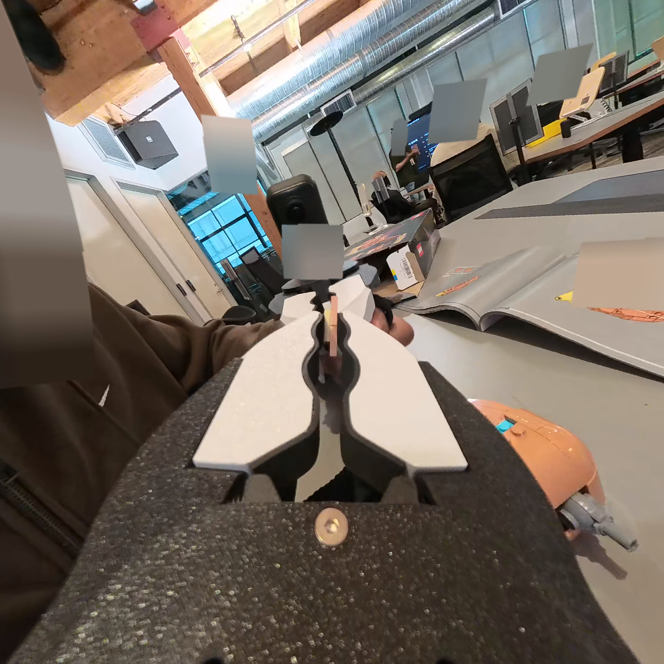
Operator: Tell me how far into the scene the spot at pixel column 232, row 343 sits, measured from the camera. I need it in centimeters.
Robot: That's 40.2 cm.
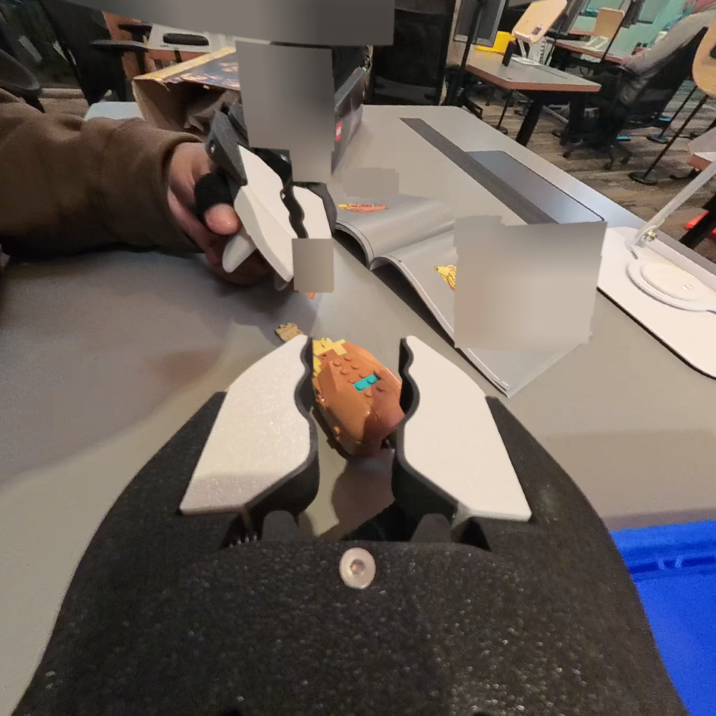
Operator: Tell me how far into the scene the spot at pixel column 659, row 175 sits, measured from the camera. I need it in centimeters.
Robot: That's 294.7 cm.
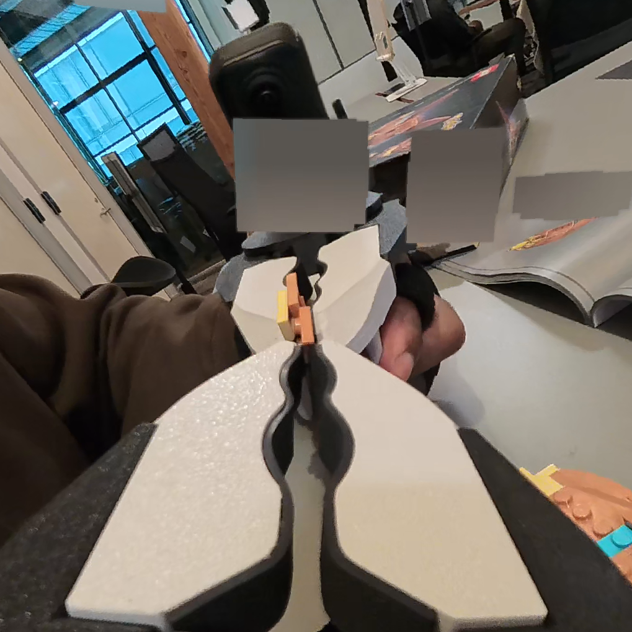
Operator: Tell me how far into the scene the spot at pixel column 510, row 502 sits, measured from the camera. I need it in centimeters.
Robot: That's 7.8 cm.
